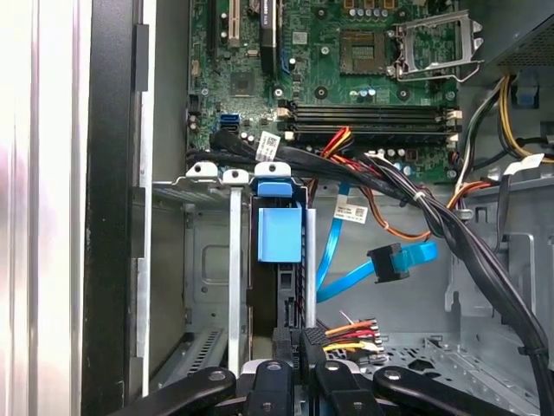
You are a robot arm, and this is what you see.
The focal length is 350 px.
Please report the distance between the lens and the spot at [413, 47]. (Unit: mm) 312
Quick one: depth of the spot at [473, 145]? (Unit: mm) 308
Estimate the distance that separates the spot at [73, 253] and the spot at [413, 47]. (Unit: mm) 371
What depth would a depth sensor at the camera report for the spot at [502, 178]? (Unit: mm) 240
please estimate depth for the spot at [144, 384]
(Unit: mm) 153
The spot at [312, 184] vs the spot at [375, 241]: is the first one farther from the camera? (Y/N) N
